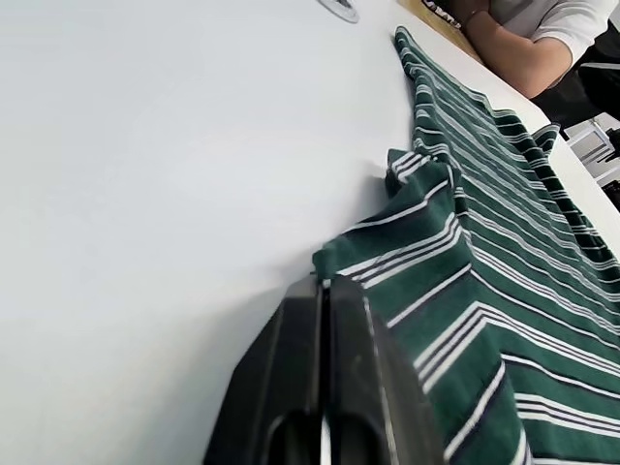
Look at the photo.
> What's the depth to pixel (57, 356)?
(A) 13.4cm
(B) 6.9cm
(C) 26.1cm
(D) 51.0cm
B
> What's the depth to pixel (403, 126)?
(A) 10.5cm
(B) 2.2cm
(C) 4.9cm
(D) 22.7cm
D
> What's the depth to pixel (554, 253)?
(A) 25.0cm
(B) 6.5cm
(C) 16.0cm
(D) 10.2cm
A
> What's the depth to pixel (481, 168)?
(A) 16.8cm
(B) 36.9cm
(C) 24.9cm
C
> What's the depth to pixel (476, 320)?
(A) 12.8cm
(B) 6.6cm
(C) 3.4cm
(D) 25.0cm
A
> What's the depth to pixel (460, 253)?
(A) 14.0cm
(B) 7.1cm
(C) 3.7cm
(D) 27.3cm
A
